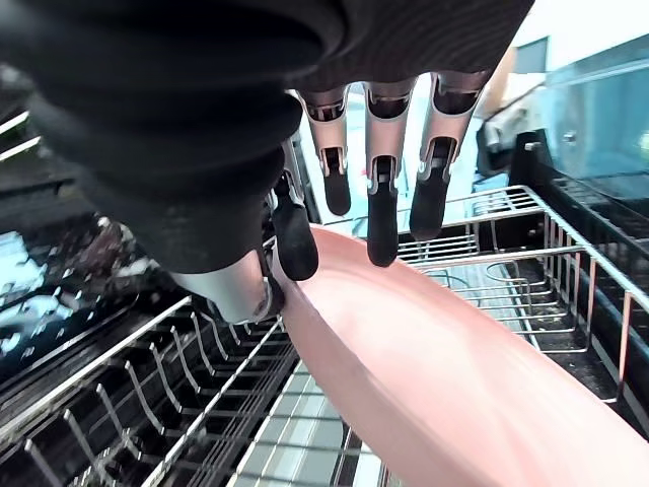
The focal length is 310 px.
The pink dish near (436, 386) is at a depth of 5 in.
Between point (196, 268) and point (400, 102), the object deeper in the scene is point (400, 102).
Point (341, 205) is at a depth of 7 in.
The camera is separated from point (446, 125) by 5 in.
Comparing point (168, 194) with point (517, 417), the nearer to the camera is point (168, 194).
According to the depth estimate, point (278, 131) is 2 in from the camera.
